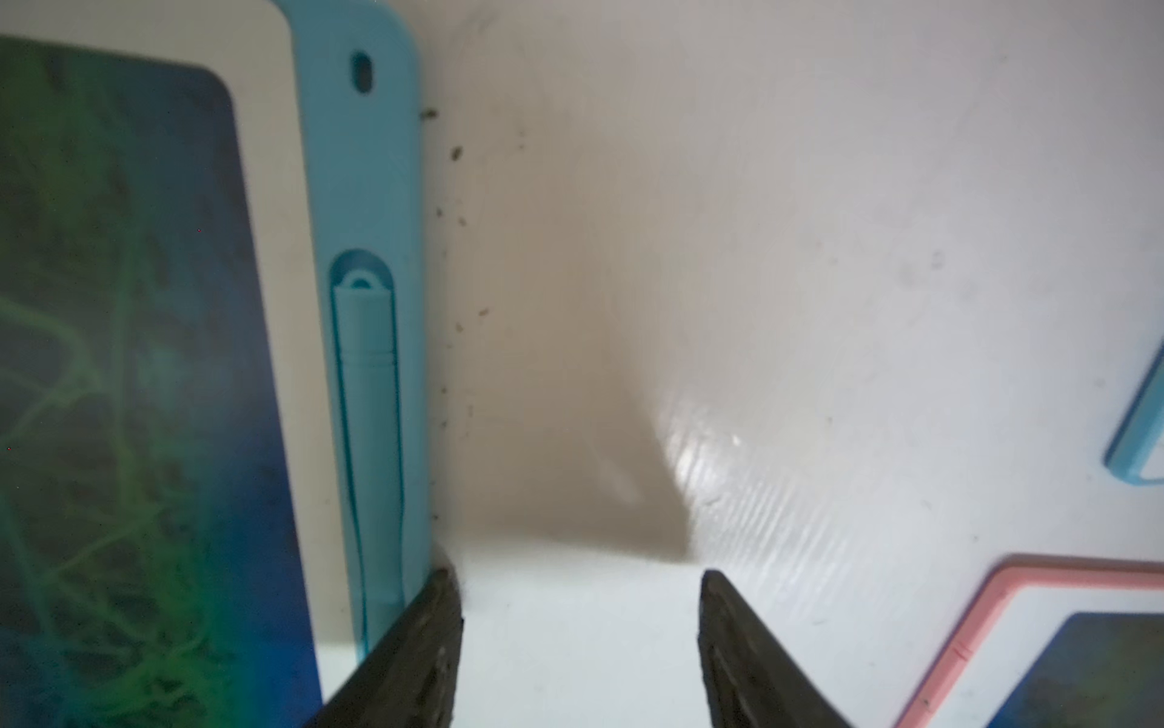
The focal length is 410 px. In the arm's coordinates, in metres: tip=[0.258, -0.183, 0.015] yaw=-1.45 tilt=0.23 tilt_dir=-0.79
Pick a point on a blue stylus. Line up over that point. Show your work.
Blue stylus: pixel (368, 441)
Where the gripper would land: (575, 574)
Gap right in the image ≈ -0.040 m
Gap up in the image ≈ 0.040 m
Image right, in the arm's axes = (cos(yaw), sin(yaw)) = (cos(-1.45), sin(-1.45)) = (0.121, -0.993)
Image up, in the arm's axes = (-sin(yaw), cos(yaw)) = (0.993, 0.121)
Move = gap right × image right + gap up × image up = -0.040 × (0.121, -0.993) + 0.040 × (0.993, 0.121) = (0.035, 0.045) m
Target = tip + move = (0.258, -0.183) + (0.035, 0.045) = (0.293, -0.138) m
Distance to move = √(0.035² + 0.045²) = 0.057 m
Lined up before moving (within 0.02 m)? 0.057 ≥ 0.02, so no
